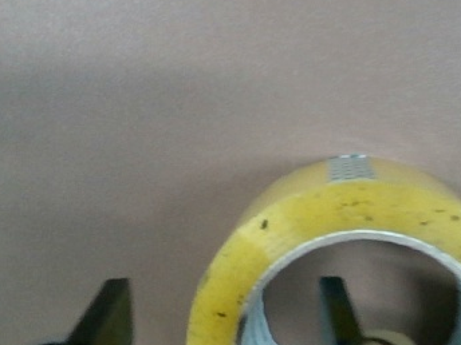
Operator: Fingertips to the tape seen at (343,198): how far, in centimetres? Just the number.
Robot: 5.4
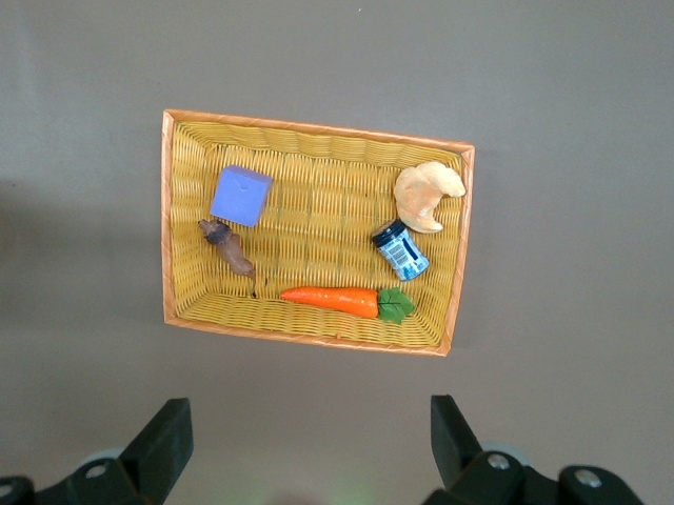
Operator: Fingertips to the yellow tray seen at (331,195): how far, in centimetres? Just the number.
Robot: 42.9
